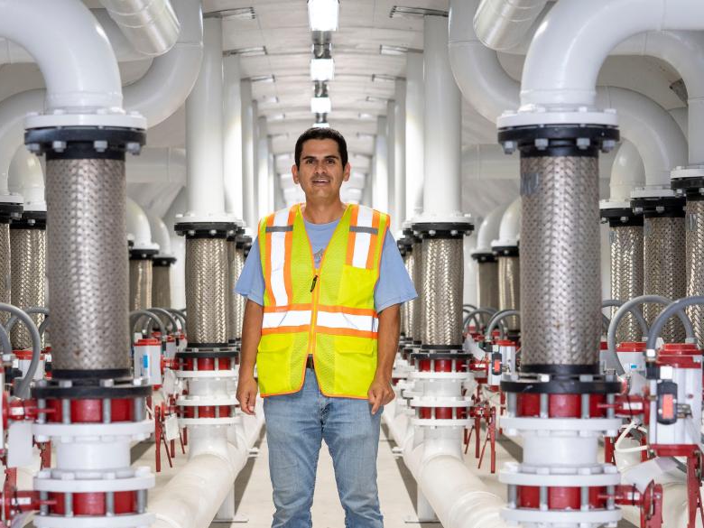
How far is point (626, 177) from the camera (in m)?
6.973
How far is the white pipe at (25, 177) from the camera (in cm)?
712.5
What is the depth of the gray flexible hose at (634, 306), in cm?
441.0
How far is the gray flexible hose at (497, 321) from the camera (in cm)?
793.0
